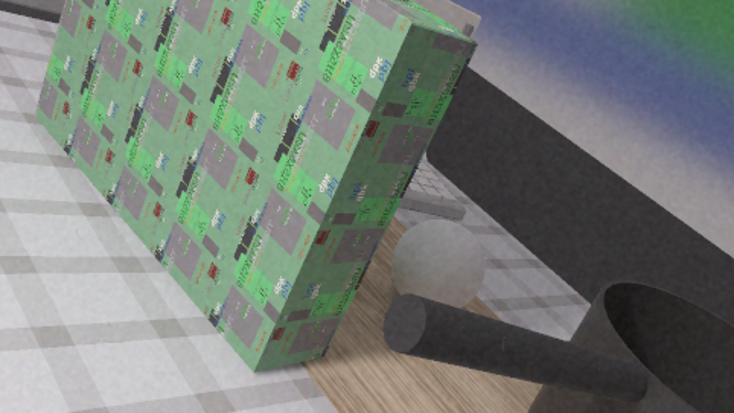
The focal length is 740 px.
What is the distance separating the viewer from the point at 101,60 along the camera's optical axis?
0.489 meters

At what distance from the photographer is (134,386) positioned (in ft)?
1.174

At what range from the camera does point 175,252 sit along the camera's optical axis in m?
0.440

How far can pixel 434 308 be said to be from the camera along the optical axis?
0.871 ft

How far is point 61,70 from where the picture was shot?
52.2cm

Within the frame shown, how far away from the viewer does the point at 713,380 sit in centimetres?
49.2

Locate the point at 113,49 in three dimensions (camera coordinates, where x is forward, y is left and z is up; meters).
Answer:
(0.480, 0.151, 0.094)

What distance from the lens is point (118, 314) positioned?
39.9 cm

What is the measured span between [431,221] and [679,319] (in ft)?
0.612

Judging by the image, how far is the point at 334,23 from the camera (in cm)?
35.3

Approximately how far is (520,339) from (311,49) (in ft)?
0.554

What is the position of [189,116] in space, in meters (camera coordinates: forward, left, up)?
(0.429, 0.096, 0.049)

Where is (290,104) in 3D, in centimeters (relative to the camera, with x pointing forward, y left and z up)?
(37.3, 3.6, 4.9)

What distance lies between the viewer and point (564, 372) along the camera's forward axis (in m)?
0.315
